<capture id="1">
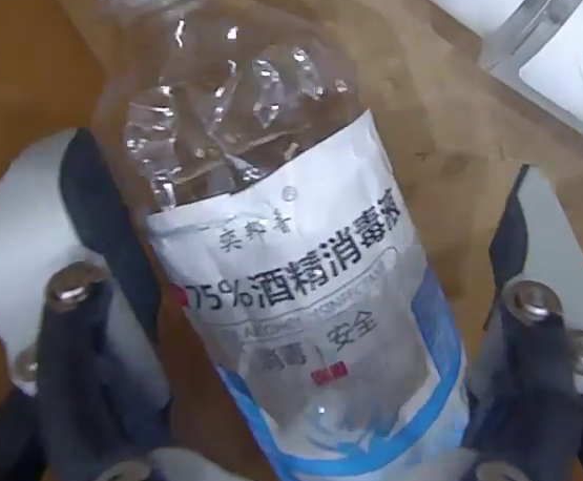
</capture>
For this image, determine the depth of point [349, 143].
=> around 0.107 m
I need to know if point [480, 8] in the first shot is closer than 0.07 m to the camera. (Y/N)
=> N
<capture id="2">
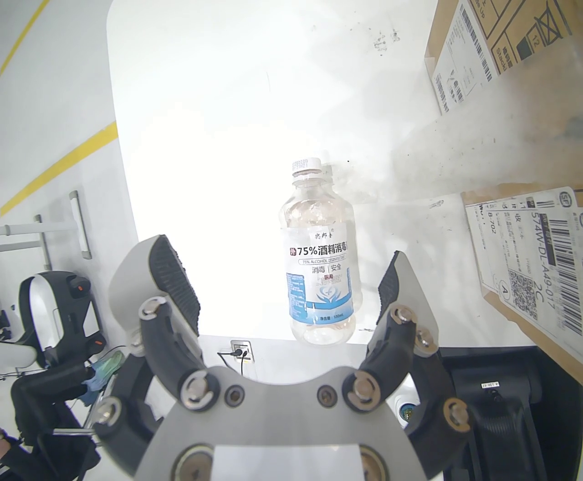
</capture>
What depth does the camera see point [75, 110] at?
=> around 1.285 m
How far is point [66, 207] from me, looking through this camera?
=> around 1.446 m
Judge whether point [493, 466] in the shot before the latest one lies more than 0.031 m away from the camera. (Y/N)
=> Y
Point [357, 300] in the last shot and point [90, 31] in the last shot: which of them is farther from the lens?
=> point [90, 31] in the last shot
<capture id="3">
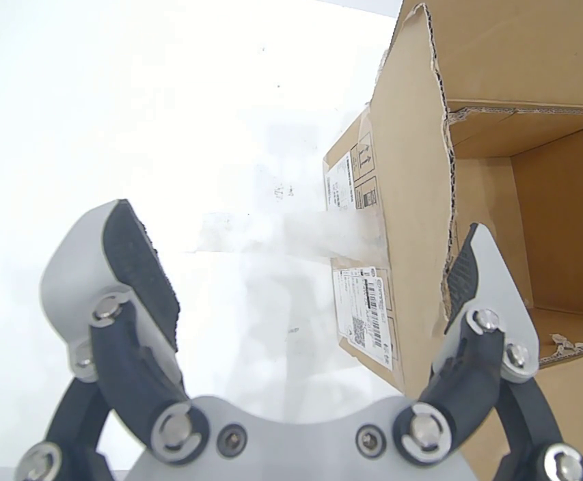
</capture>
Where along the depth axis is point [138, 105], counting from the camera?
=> around 0.375 m
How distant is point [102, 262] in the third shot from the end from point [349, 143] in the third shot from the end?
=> around 0.055 m
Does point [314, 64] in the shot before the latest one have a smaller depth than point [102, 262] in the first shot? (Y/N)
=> N
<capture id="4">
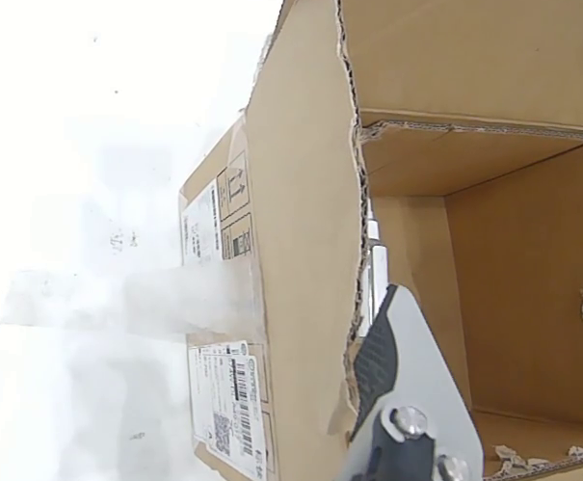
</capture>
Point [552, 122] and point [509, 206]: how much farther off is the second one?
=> around 0.107 m
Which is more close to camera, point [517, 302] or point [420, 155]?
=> point [420, 155]
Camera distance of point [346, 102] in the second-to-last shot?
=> around 0.422 m
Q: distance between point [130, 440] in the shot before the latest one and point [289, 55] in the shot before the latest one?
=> around 0.485 m
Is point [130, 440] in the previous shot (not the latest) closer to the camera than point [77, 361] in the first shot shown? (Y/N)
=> N
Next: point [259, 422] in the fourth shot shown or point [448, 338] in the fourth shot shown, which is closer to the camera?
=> point [259, 422] in the fourth shot shown
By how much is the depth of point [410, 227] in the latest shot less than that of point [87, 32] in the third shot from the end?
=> 0.642 m
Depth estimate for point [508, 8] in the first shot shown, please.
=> around 0.117 m
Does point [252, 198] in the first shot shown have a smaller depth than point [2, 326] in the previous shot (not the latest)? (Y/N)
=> Y
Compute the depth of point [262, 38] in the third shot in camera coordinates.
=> around 0.405 m
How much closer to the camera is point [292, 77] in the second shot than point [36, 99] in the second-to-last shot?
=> 0.119 m
